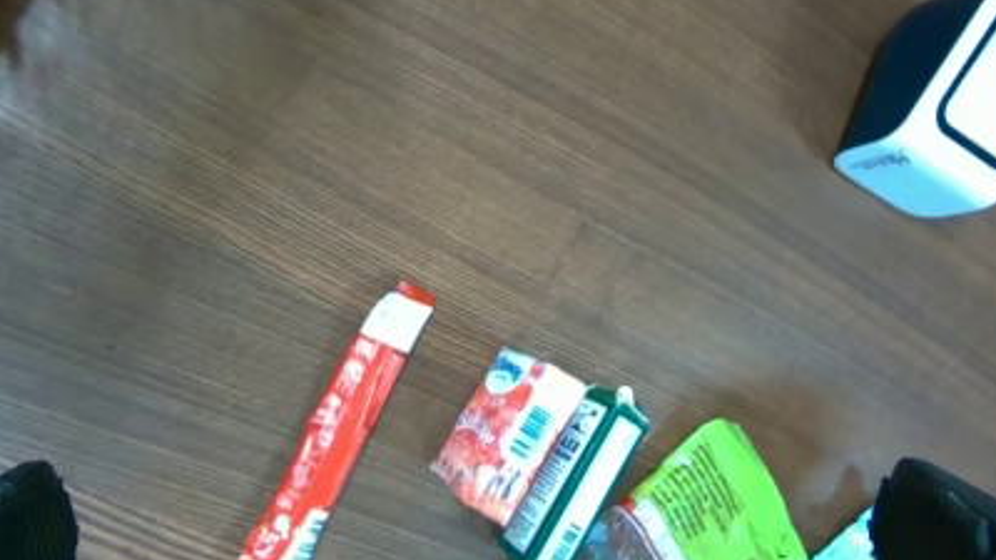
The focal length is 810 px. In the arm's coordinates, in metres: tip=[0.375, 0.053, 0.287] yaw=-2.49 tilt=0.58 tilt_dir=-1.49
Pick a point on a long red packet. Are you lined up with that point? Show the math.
Long red packet: pixel (280, 548)
Where the gripper would land: (259, 303)
Offset right in the picture ≈ 0.010 m
Offset up in the picture ≈ -0.113 m
Picture right, in the arm's axes = (cos(yaw), sin(yaw)) = (cos(-2.49), sin(-2.49)) = (-0.795, -0.606)
Picture up, in the arm's axes = (-sin(yaw), cos(yaw)) = (0.606, -0.795)
Move = offset right * picture right + offset up * picture up = 0.010 * (-0.795, -0.606) + (-0.113) * (0.606, -0.795) = (-0.076, 0.084) m
New position = tip + move = (0.375, 0.053) + (-0.076, 0.084) = (0.299, 0.137) m
Length of the move = sqrt((-0.076)^2 + 0.084^2) = 0.113 m
Lined up (within 0.02 m)? 0.113 >= 0.02, so no
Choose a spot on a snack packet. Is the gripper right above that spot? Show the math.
Snack packet: pixel (521, 404)
Where the gripper would land: (259, 303)
Offset right in the picture ≈ 0.114 m
Offset up in the picture ≈ -0.045 m
Picture right, in the arm's axes = (cos(yaw), sin(yaw)) = (cos(-2.49), sin(-2.49)) = (-0.795, -0.606)
Picture up, in the arm's axes = (-sin(yaw), cos(yaw)) = (0.606, -0.795)
Move = offset right * picture right + offset up * picture up = 0.114 * (-0.795, -0.606) + (-0.045) * (0.606, -0.795) = (-0.118, -0.033) m
New position = tip + move = (0.375, 0.053) + (-0.118, -0.033) = (0.257, 0.020) m
Length of the move = sqrt((-0.118)^2 + (-0.033)^2) = 0.123 m
Lined up (within 0.02 m)? 0.123 >= 0.02, so no
